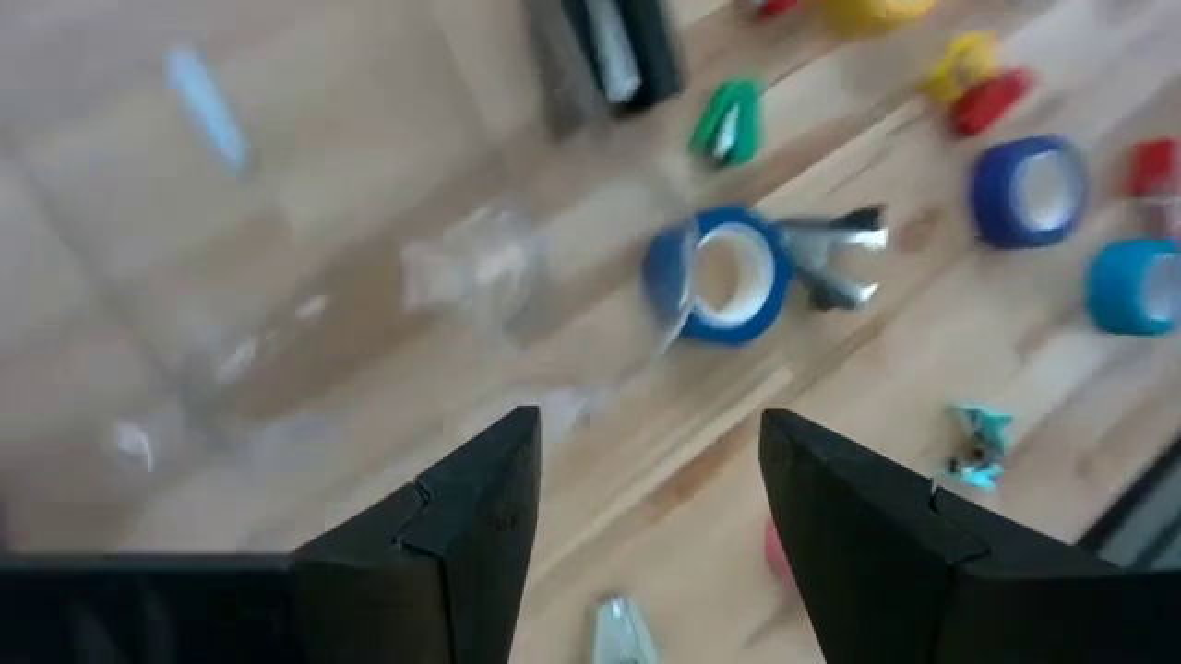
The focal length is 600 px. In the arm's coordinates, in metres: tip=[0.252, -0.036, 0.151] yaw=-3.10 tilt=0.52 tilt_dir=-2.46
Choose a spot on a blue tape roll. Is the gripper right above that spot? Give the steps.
Blue tape roll: at (720, 277)
Going straight down, the gripper lands at: (463, 368)
Error right in the picture ≈ 0.110 m
Error up in the picture ≈ 0.038 m
Picture right, in the arm's axes = (cos(yaw), sin(yaw)) = (cos(-3.10), sin(-3.10)) = (-0.999, -0.042)
Picture up, in the arm's axes = (-sin(yaw), cos(yaw)) = (0.042, -0.999)
Move = error right × picture right + error up × picture up = 0.110 × (-0.999, -0.042) + 0.038 × (0.042, -0.999) = (-0.108, -0.043) m
Target = tip + move = (0.252, -0.036) + (-0.108, -0.043) = (0.144, -0.079) m
Length of the move = √((-0.108)² + (-0.043)²) = 0.116 m
Lined up (within 0.02 m)? 0.116 ≥ 0.02, so no
